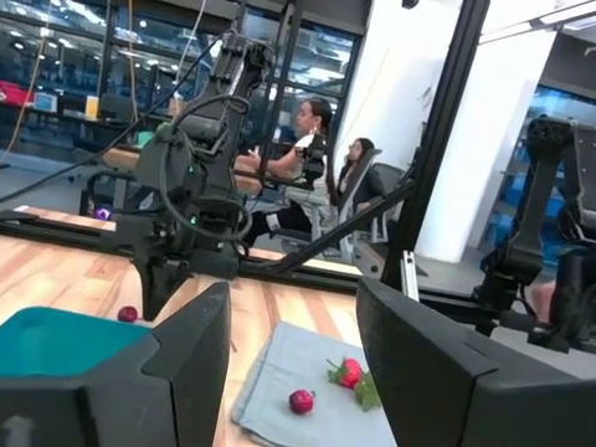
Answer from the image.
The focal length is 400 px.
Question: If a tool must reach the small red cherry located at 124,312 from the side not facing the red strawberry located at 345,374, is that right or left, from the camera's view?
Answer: left

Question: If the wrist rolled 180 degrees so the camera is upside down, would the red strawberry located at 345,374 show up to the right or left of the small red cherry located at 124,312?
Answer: left

